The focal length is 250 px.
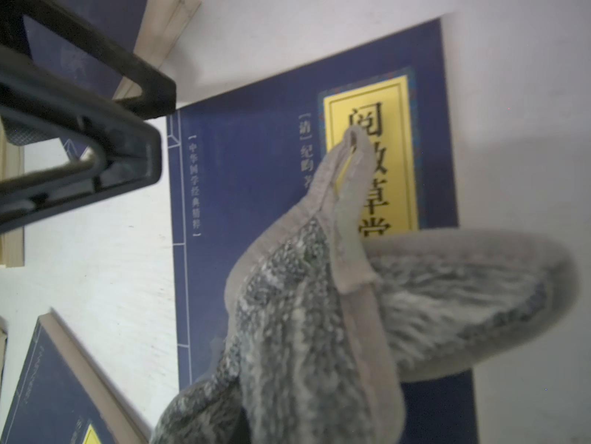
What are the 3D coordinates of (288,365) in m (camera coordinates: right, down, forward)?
(-0.002, 0.033, 0.061)

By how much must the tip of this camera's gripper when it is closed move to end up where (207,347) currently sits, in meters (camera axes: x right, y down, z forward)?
(-0.041, 0.015, 0.039)

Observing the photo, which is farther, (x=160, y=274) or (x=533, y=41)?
(x=160, y=274)

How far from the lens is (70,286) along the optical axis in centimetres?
17.1

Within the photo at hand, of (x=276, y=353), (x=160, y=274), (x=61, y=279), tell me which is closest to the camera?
(x=276, y=353)

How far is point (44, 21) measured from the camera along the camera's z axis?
92 mm

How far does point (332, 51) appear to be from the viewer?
0.373ft

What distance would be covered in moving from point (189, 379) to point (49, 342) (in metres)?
0.120

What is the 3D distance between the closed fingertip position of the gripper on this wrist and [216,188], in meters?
0.086

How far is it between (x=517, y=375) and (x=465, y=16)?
0.123 meters

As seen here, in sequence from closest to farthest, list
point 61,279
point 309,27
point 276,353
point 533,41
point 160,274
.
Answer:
1. point 276,353
2. point 533,41
3. point 309,27
4. point 160,274
5. point 61,279

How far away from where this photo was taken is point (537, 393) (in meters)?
0.094

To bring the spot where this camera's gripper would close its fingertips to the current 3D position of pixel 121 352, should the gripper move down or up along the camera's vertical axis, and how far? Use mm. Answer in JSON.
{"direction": "down", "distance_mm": 30}

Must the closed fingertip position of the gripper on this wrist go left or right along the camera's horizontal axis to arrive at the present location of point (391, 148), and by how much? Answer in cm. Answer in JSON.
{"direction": "right", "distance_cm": 4.7}

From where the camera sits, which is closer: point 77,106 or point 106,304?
point 77,106

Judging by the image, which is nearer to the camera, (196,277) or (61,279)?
(196,277)

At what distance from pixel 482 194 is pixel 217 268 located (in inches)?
4.75

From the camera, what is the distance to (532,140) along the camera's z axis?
3.65 inches

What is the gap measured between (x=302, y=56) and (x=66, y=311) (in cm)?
23.0

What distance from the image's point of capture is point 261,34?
0.414 feet

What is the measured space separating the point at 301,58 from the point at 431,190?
8.0 centimetres

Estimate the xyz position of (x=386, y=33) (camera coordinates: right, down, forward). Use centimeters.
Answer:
(3.7, -7.2, 10.6)

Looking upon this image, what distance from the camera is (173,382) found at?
14.1cm

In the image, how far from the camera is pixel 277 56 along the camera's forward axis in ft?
0.403

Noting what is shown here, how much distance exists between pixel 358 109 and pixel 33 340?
0.887 ft

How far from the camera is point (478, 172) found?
0.319 ft

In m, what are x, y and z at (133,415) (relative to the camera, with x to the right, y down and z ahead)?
(-0.104, 0.114, 0.149)
